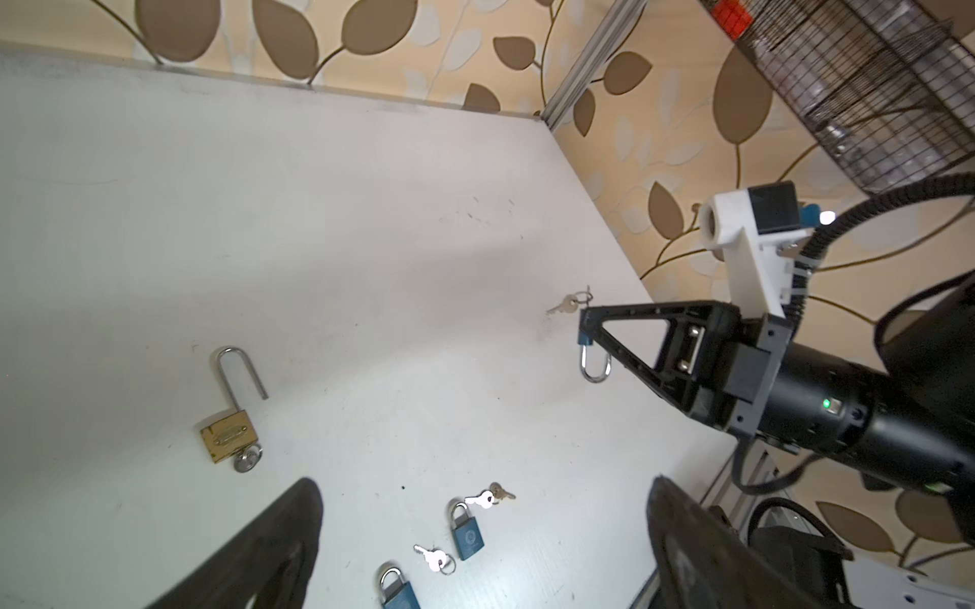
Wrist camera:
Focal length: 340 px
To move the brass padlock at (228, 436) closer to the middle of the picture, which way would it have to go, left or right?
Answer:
Right.
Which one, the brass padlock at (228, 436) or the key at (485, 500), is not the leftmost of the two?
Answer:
The key.
